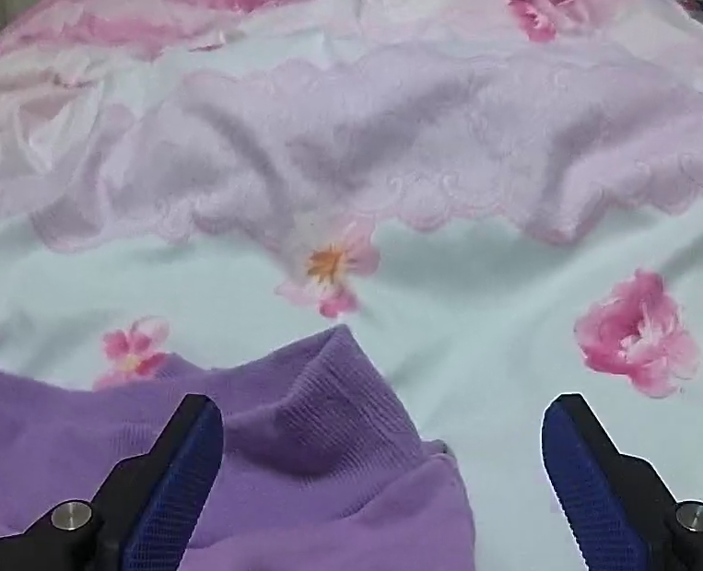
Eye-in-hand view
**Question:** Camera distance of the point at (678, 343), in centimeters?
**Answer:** 24.8 centimeters.

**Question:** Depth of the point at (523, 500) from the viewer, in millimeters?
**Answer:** 207 millimeters.

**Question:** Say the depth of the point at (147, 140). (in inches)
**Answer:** 14.1 inches.

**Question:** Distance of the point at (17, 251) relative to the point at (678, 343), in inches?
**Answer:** 15.0 inches.

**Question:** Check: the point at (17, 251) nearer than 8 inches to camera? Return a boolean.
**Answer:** False

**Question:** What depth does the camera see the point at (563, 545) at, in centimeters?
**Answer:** 18.9 centimeters.

